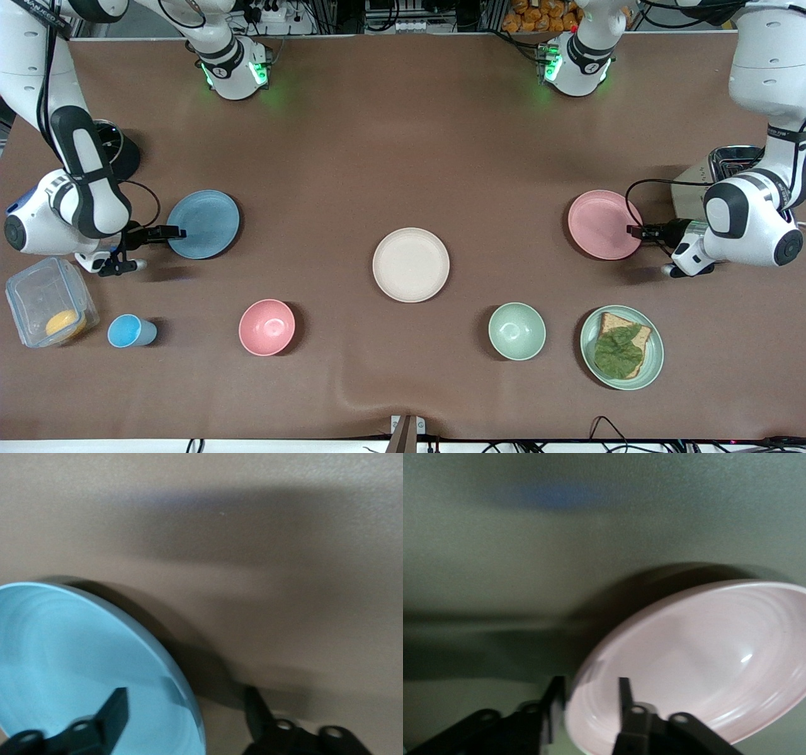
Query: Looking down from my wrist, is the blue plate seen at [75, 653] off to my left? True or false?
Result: true
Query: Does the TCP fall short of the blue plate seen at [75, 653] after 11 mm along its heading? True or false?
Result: true
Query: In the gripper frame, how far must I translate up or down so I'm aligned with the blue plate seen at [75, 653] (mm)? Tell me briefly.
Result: Move 21 mm up.
